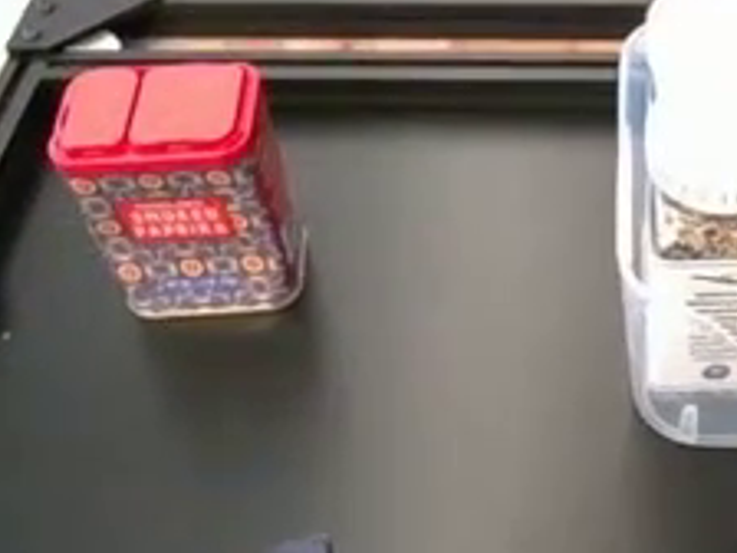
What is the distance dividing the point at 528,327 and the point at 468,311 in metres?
0.024

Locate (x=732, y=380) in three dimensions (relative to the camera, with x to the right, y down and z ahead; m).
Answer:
(0.119, 0.033, 0.335)

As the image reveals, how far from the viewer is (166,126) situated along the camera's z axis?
0.378 metres

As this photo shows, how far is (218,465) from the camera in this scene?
384 millimetres

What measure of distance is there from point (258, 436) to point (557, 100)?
206 mm

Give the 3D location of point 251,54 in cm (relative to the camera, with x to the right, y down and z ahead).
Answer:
(-5.0, -10.0, 52.3)

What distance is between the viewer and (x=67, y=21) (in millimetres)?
538

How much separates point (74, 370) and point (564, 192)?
205 mm

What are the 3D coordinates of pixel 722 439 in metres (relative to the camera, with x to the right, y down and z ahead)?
(0.122, 0.055, 0.351)

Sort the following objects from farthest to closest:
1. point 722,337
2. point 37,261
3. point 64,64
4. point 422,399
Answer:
point 64,64 > point 37,261 > point 422,399 > point 722,337

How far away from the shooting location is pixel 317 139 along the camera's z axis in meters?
0.492

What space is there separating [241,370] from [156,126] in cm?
9.3

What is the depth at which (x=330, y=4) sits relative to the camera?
1.738ft

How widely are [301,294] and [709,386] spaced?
6.59 inches

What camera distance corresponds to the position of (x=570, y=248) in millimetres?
426

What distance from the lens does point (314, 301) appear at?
0.429 metres

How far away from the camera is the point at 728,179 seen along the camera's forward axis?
11.31 inches

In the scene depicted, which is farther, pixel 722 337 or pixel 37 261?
pixel 37 261

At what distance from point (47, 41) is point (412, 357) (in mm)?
241

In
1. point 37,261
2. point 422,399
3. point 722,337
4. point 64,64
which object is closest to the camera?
point 722,337

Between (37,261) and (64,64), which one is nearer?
(37,261)

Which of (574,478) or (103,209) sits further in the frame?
(103,209)

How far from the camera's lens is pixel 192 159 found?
0.373m
